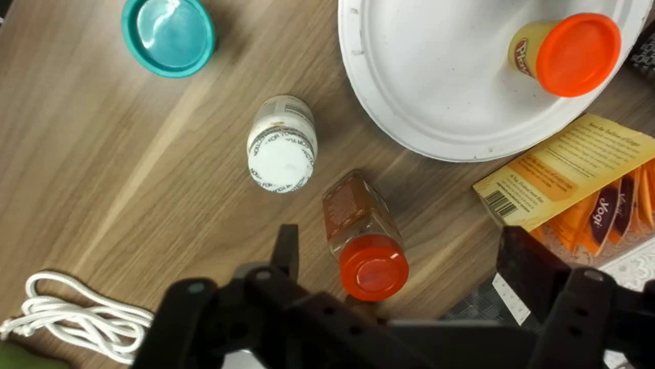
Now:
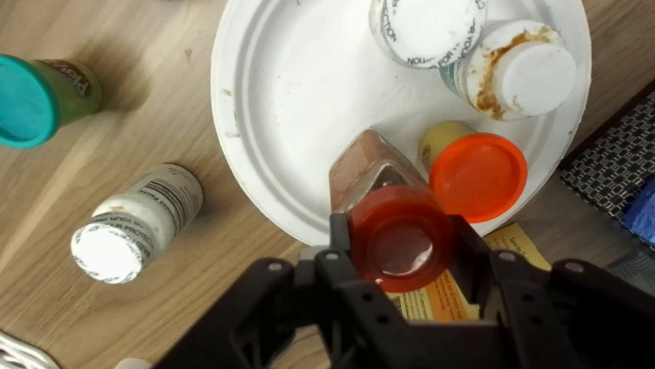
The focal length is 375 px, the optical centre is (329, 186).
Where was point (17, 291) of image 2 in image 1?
[122, 250]
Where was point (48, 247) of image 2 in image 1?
[156, 199]
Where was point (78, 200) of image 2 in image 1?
[189, 145]
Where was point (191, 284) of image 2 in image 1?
[296, 216]
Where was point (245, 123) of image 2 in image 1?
[366, 41]
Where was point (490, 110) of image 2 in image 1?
out of view
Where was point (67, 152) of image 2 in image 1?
[180, 96]
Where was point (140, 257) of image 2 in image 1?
[312, 161]
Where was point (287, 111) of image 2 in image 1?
[395, 29]
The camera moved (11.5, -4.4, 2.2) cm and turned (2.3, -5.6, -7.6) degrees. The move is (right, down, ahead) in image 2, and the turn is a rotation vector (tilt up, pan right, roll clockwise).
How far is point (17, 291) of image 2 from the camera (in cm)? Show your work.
Match in image 1: (122, 250)
Lens distortion: small
Without the rotation = (122, 250) rotated by (-2.3, 5.6, 7.6) degrees = (159, 238)
Parallax in x = 159 - 17 = 142 px
Pixels from centre = 159 - 329 = -170 px
Depth = (focal length × move right - pixels from centre × move ahead) / parallax = (375 × 11.5 - (-170) × 2.2) / 142 = (4312.5 - (-374)) / 142 = 4686.5 / 142 = 33.0 cm
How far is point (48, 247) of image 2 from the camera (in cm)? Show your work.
Match in image 1: (156, 199)
Lens distortion: small
Without the rotation = (156, 199) rotated by (-2.3, 5.6, 7.6) degrees = (197, 193)
Parallax in x = 197 - 48 = 149 px
Pixels from centre = 197 - 329 = -132 px
Depth = (focal length × move right - pixels from centre × move ahead) / parallax = (375 × 11.5 - (-132) × 2.2) / 149 = (4312.5 - (-290.4)) / 149 = 4602.9 / 149 = 30.9 cm
